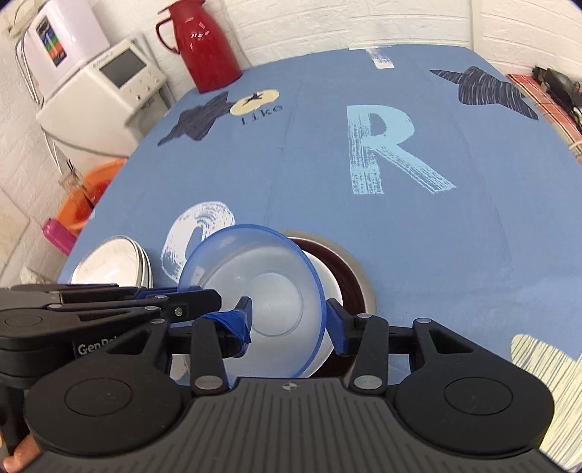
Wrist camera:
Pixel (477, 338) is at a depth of 16.8 centimetres.
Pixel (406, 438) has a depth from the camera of 3.7 centimetres.
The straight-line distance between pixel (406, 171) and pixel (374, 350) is 26.5 centimetres.
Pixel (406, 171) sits 28.8 centimetres from the camera.
